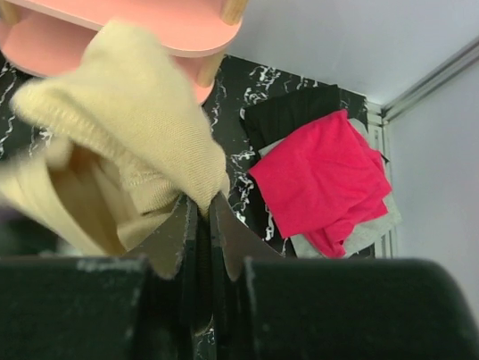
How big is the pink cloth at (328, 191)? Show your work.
True span ≈ 18.0 cm
Endpoints: (285, 138), (355, 224)
Span in pixels = √((355 − 285)² + (224 − 138)²) = 111 px
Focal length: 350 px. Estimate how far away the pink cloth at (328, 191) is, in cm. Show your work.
Depth = focal length × true span / span in pixels = 350 × 18.0 / 111 = 56.8 cm
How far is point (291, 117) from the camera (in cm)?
66.4
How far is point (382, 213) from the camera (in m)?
0.600
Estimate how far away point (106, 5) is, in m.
0.468
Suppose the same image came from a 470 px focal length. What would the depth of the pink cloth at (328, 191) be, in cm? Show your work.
Depth = focal length × true span / span in pixels = 470 × 18.0 / 111 = 76.2 cm
